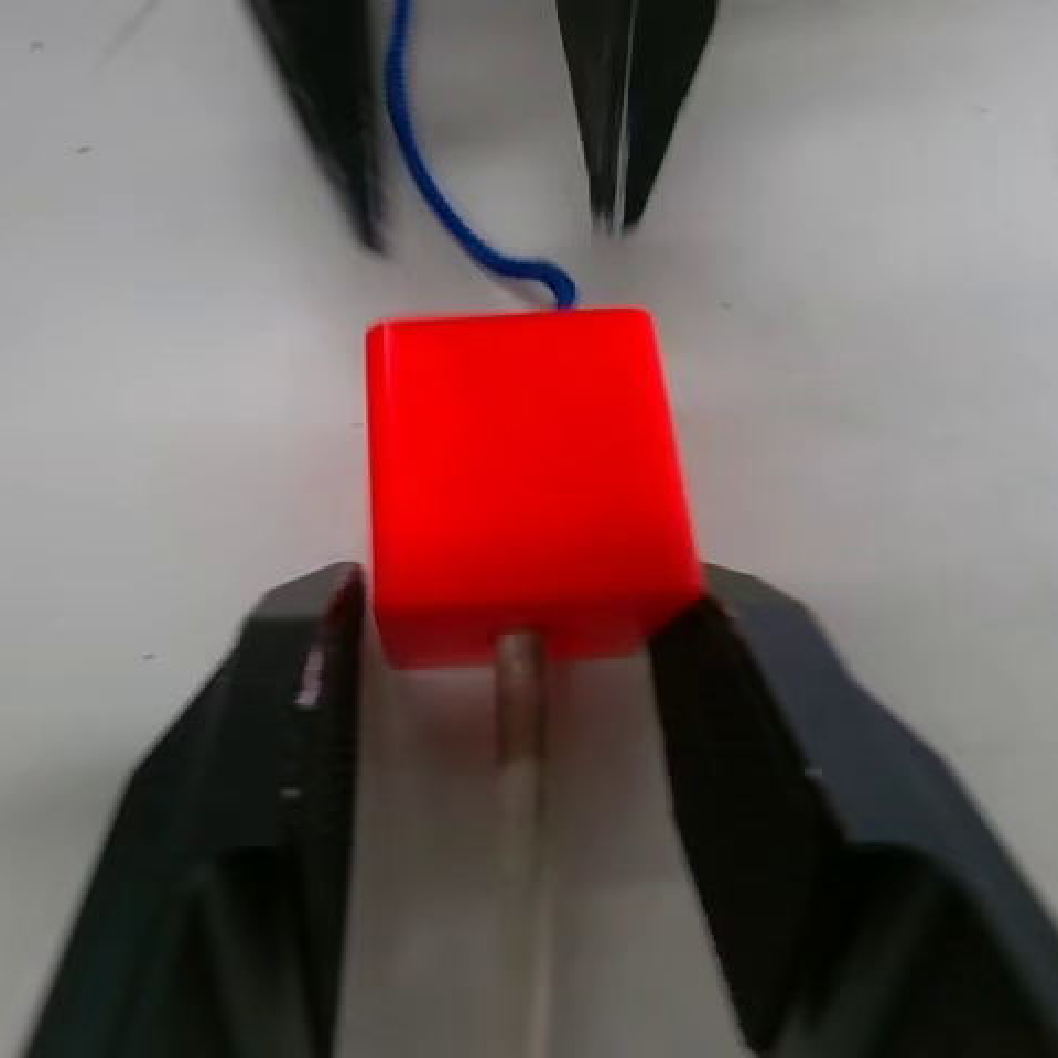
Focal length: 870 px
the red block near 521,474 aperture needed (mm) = 29
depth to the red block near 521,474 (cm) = 8.1
